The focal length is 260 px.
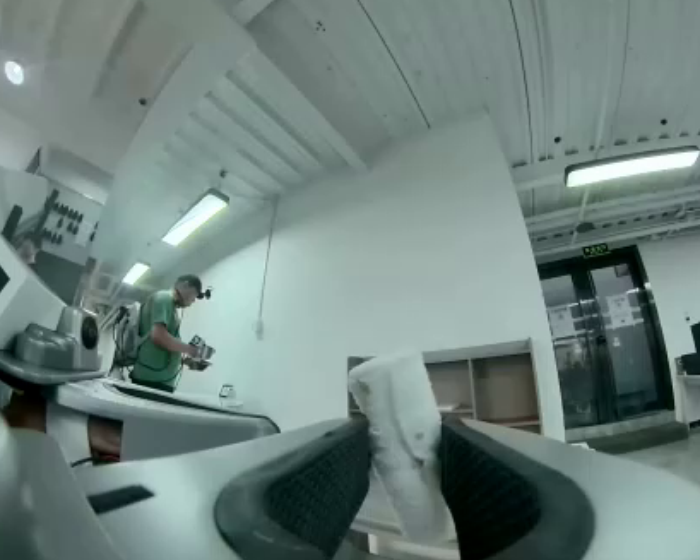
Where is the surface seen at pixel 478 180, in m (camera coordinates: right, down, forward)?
(0.713, -0.582, 1.307)

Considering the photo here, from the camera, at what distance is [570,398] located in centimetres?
249.4

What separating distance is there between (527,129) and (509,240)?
121.3 cm

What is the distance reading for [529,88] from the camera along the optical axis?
124.2 cm

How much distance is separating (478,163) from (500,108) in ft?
1.98

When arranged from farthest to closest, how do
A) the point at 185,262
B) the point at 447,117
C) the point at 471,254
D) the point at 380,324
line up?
1. the point at 185,262
2. the point at 447,117
3. the point at 380,324
4. the point at 471,254

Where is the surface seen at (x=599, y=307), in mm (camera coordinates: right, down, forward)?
(3459, 364, 2570)

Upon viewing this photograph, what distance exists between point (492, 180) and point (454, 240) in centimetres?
42.8

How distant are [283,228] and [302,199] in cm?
29.5

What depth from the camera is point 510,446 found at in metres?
0.06

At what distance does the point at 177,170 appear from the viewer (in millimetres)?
2073

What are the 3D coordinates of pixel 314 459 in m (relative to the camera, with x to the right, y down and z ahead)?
(-0.012, 0.051, 0.067)

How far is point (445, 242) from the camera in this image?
1.30m

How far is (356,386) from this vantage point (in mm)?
105

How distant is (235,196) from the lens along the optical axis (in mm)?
2458

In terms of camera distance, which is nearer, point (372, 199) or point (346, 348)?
point (346, 348)

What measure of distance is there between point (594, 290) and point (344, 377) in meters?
3.73

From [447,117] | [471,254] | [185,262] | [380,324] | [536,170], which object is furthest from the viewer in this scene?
[185,262]

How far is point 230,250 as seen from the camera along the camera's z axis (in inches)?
106.24

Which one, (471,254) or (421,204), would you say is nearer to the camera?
(471,254)

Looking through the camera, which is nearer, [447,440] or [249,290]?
[447,440]

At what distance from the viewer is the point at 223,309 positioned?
7.947 feet

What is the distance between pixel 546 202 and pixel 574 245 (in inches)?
38.15
